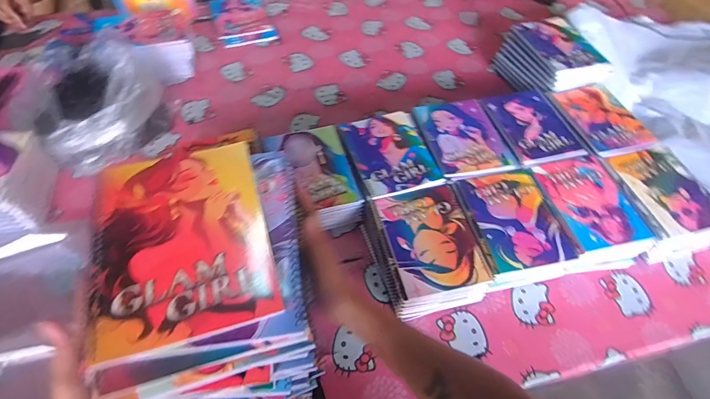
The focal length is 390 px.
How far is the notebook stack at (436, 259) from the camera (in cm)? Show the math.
Opposite edges: (406, 192), (450, 308)
Real span ≈ 21.6 cm
Span in pixels = √((450 - 406)² + (308 - 192)²) = 124 px
Depth = focal length · real span / span in pixels = 390 · 21.6 / 124 = 67.9 cm
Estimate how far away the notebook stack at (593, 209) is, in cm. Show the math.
Opposite edges: (567, 159), (624, 258)
Real span ≈ 22.1 cm
Span in pixels = √((624 - 567)² + (258 - 159)²) = 114 px
Depth = focal length · real span / span in pixels = 390 · 22.1 / 114 = 75.6 cm
